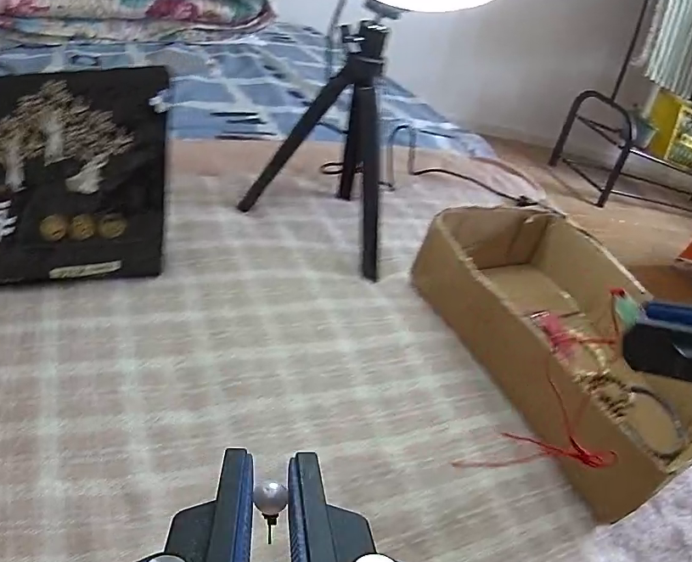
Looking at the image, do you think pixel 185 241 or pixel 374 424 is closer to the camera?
pixel 374 424

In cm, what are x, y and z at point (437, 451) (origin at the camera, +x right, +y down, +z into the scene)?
(5.6, 9.9, 29.6)

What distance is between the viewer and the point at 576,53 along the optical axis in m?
2.025

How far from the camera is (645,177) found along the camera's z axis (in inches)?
96.68

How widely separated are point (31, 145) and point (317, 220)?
0.264 meters

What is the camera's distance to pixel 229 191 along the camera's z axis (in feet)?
1.578

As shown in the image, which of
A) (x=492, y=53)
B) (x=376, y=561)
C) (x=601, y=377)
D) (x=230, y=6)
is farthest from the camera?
(x=492, y=53)

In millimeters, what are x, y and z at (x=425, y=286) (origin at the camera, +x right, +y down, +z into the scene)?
(63, 4, 412)

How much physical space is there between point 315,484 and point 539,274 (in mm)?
444

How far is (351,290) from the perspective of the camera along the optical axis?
0.403m

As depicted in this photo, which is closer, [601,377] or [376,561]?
[376,561]

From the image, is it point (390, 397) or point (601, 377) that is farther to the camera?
point (601, 377)

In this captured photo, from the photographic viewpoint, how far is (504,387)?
34.9 centimetres

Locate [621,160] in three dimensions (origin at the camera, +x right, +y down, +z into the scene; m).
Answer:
(1.051, -0.470, 1.748)

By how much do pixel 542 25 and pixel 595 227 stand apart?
905 mm

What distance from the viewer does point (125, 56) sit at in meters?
0.869

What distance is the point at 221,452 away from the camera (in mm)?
257

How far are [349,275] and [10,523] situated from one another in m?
0.305

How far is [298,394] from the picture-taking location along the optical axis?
0.996 ft

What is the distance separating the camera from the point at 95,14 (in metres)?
0.892

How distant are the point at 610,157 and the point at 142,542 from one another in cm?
269.3

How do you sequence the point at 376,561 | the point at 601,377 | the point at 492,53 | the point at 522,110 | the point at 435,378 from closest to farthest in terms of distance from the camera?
1. the point at 376,561
2. the point at 435,378
3. the point at 601,377
4. the point at 492,53
5. the point at 522,110

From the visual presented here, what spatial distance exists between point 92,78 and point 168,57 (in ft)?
2.398
